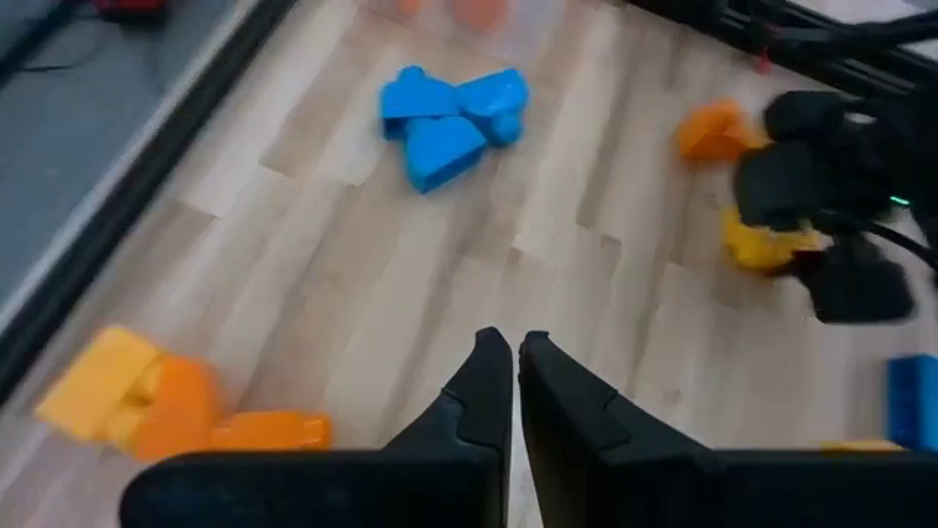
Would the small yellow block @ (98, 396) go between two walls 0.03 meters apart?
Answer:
nope
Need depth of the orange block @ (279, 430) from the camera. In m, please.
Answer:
0.297 meters
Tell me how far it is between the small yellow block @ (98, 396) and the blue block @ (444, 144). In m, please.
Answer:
0.290 meters
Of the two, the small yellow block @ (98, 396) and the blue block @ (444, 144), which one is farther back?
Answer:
the blue block
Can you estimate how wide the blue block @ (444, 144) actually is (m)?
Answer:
0.064 meters
